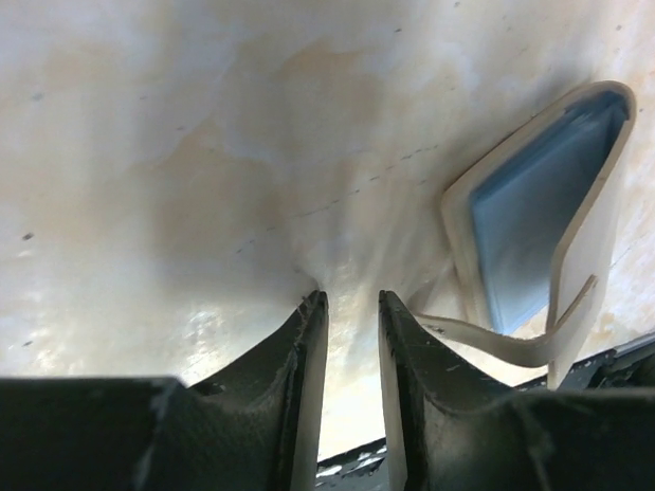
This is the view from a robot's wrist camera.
The spot at 58,360 closer than the spot at 87,97? Reply YES or NO.
NO.

Which of the two, the spot at 517,358 or the spot at 91,46, is further from the camera?
The spot at 517,358.

distance from camera to the spot at 312,416?
Approximately 11.8 centimeters.

Check whether the spot at 70,15 lies at a greater depth than the spot at 360,327. Reply YES or NO.
NO.

Tell me how far it is between the spot at 70,15 and the spot at 87,97.
Approximately 1.4 centimeters.

Estimate the real-world distance between the spot at 312,416 and the spot at 517,358.
Approximately 7.7 centimeters.

